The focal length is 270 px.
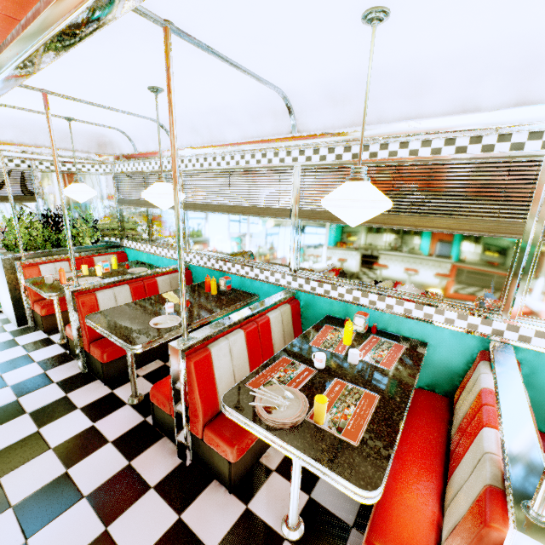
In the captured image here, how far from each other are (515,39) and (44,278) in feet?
18.2

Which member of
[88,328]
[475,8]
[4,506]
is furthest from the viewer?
[88,328]

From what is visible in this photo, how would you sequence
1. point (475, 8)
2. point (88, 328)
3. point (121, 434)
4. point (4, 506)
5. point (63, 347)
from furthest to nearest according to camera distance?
point (63, 347)
point (88, 328)
point (121, 434)
point (4, 506)
point (475, 8)

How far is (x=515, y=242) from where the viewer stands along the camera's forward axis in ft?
6.79

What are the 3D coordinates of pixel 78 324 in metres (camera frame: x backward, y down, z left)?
(-3.23, 0.61, 2.29)

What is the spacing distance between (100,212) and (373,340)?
5697mm

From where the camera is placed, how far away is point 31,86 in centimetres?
257

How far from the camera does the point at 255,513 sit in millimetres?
1938

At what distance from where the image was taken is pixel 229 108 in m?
2.95

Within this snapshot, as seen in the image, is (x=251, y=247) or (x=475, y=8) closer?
(x=475, y=8)

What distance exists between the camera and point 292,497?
1.76 m

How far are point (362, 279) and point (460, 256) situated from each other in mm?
863

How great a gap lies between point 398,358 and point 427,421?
54cm

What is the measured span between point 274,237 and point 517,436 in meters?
2.65

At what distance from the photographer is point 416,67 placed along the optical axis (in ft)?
6.32

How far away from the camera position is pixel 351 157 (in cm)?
260

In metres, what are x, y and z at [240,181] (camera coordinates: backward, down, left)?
(-3.41, -1.13, 0.40)

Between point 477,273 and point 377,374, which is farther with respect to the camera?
point 477,273

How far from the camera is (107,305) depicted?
3.38 meters

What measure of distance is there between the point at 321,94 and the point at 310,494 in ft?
10.8

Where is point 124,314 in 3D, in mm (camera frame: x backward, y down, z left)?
(-2922, 452, 1584)

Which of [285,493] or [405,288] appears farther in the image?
[405,288]

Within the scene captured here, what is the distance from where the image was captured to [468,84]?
1899 mm
